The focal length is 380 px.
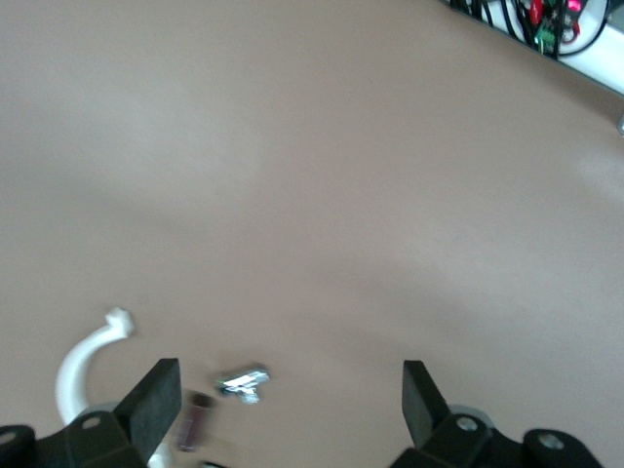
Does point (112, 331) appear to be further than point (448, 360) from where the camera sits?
No

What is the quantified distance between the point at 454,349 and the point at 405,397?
1.211 ft

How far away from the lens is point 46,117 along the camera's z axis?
0.43 metres

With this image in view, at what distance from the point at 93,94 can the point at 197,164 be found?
0.467 ft

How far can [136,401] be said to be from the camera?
0.12 meters

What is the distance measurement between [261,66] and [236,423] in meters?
0.44

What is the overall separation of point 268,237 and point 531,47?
0.38 meters

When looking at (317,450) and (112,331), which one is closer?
(112,331)

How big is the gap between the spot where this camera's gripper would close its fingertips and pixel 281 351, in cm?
31.6

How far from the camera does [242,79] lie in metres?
0.44

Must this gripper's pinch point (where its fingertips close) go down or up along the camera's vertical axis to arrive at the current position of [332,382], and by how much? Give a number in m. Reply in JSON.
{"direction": "down", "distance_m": 0.120}

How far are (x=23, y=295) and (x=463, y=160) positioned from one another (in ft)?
1.82

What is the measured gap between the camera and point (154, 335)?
1.507 ft

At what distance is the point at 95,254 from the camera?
44.8cm

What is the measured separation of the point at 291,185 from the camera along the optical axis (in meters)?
0.45

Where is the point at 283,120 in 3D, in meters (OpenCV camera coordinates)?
(-0.038, -0.139, 0.445)

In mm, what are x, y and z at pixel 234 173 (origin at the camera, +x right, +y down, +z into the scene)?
(-95, -77, 448)

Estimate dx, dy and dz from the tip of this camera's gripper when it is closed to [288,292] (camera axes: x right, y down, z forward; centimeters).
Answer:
(-2.3, 0.5, 29.9)

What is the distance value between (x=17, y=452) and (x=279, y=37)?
1.470 feet

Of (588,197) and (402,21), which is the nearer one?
(402,21)

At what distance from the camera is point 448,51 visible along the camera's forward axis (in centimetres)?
44.7

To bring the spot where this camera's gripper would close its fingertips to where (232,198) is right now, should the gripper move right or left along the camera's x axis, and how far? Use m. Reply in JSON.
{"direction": "left", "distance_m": 0.088}

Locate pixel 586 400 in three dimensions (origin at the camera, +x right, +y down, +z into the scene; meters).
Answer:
(0.358, 0.214, 0.494)

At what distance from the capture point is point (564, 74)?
45.6cm

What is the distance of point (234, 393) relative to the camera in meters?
0.45
